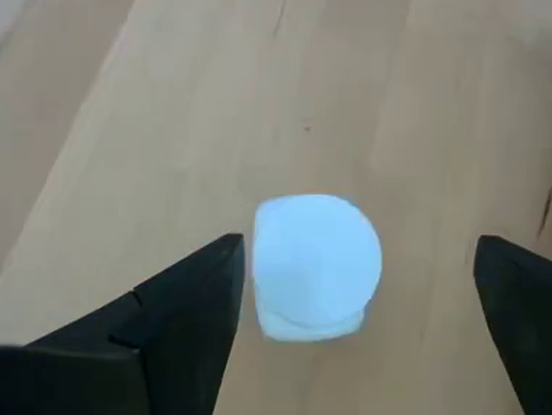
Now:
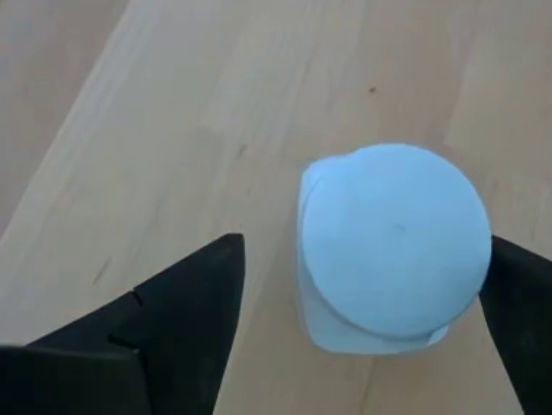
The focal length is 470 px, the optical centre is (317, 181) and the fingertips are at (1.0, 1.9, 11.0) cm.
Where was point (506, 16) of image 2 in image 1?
[414, 63]
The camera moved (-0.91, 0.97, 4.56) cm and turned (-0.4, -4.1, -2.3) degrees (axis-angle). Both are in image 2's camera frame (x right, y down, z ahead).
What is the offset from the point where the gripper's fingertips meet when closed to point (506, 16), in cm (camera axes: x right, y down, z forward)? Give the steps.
In image 1: (414, 63)
Lens distortion: small
Without the rotation = (414, 63) rotated by (0.4, 4.1, 2.3) degrees = (455, 62)
Disparity in x = 455 - 506 = -51 px
Pixels from centre = 455 - 317 = 138 px
Depth = (focal length * move right - pixels from centre * move ahead) / disparity = (470 * (-0.91) - 138 * 4.56) / (-51) = (-427.7 - 629.28) / (-51) = -1056.98 / (-51) = 20.7 cm
Right of the camera = (x - centre x) * depth / focal length = (506 - 317) * 20.7 / 470 = 8.3 cm
Down from the camera = (y - centre y) * depth / focal length = (16 - 181) * 20.7 / 470 = -7.3 cm
Offset = (right, down, depth) - fingertips = (8.3, -7.3, 20.7) - (1.0, 1.9, 11.0) = (7.3, -9.2, 9.7) cm
Would the fingertips close on that exact spot? no
